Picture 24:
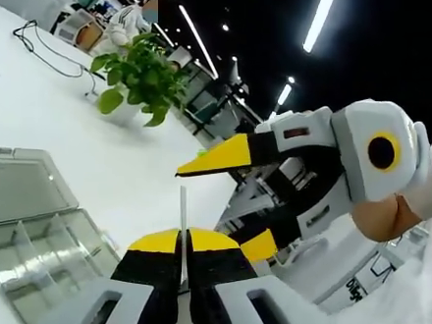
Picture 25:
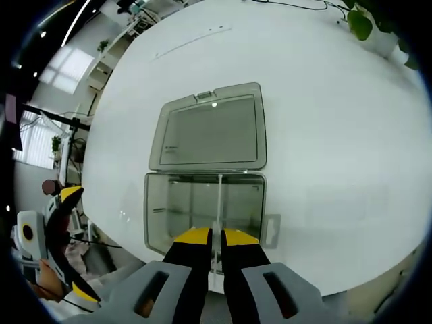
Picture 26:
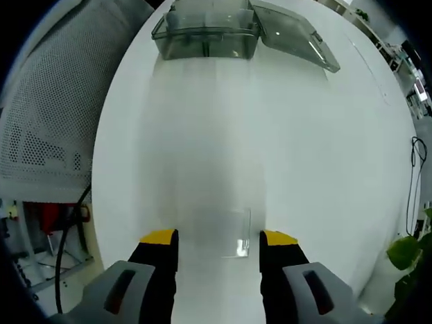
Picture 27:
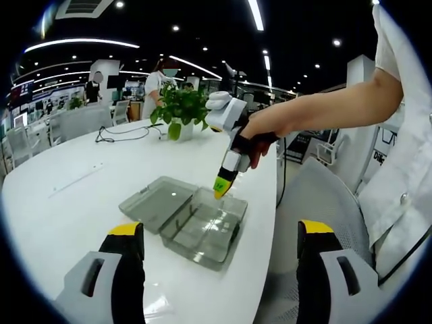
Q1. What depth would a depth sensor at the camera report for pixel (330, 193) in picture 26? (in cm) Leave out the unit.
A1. 11.9

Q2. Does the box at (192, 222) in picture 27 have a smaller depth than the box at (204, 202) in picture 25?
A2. No

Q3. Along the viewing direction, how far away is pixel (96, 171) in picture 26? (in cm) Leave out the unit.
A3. 12.5

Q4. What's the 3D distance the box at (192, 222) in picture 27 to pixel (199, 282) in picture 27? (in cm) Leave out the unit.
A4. 13.1

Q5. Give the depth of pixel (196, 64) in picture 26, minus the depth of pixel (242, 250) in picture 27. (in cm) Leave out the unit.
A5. -8.3

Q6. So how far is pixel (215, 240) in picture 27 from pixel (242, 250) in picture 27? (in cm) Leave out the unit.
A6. 5.5

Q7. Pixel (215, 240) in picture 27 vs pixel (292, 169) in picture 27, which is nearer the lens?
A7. pixel (215, 240) in picture 27

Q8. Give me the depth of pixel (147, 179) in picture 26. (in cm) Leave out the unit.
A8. 12.3

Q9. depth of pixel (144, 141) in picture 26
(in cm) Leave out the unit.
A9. 12.9

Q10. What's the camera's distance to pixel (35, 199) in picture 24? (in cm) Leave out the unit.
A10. 18.0

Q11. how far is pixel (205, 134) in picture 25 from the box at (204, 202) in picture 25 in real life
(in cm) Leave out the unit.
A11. 9.3

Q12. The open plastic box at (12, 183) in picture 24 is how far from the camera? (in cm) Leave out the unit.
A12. 16.0

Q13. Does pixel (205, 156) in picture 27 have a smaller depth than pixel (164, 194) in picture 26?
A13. No

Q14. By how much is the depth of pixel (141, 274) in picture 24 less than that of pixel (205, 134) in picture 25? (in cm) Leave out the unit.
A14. 11.7

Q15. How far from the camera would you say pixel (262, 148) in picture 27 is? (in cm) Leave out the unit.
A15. 27.1

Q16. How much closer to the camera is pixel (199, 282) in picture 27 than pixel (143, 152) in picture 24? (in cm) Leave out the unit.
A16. 50.4

